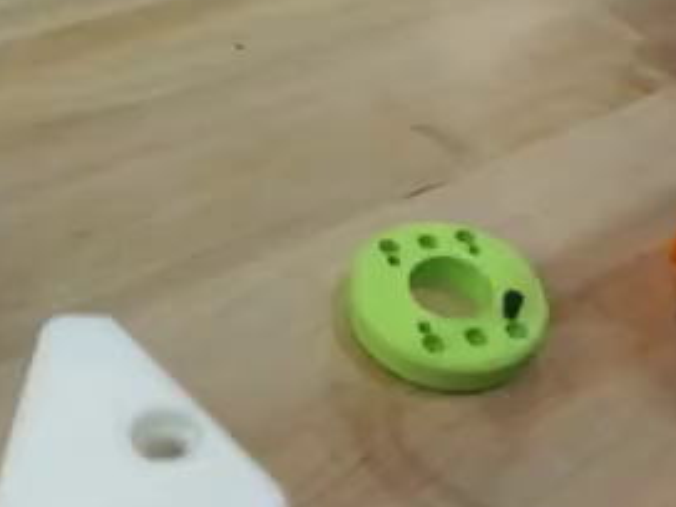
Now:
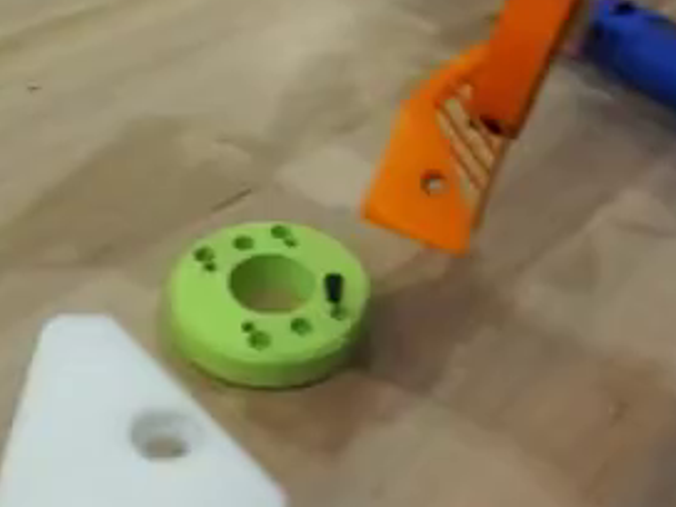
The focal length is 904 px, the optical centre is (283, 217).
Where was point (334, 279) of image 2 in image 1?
[513, 295]
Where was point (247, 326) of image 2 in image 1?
[422, 327]
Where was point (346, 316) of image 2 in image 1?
[521, 334]
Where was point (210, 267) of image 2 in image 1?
[392, 260]
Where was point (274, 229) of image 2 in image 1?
[459, 233]
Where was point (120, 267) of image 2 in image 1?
[305, 241]
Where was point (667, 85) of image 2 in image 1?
out of view
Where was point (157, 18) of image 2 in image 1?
out of view
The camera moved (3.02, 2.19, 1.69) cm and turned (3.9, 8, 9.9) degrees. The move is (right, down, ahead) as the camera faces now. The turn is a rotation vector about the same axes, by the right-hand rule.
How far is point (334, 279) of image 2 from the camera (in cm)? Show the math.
In image 1: (513, 295)
Lens distortion: small
Without the rotation = (513, 295) rotated by (-3.9, -8, -9.9) degrees = (399, 325)
Parallax in x = 399 - 334 = 65 px
Pixels from centre = 399 - 283 = 116 px
Depth = (focal length * move right - pixels from centre * move ahead) / parallax = (904 * 3.02 - 116 * 1.69) / 65 = (2730.08 - 196.04) / 65 = 2534.04 / 65 = 39.0 cm
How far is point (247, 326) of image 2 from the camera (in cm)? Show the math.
In image 1: (422, 327)
Lens distortion: small
Without the rotation = (422, 327) rotated by (-3.9, -8, -9.9) degrees = (318, 373)
Parallax in x = 318 - 247 = 71 px
Pixels from centre = 318 - 283 = 35 px
Depth = (focal length * move right - pixels from centre * move ahead) / parallax = (904 * 3.02 - 35 * 1.69) / 71 = (2730.08 - 59.15) / 71 = 2670.93 / 71 = 37.6 cm
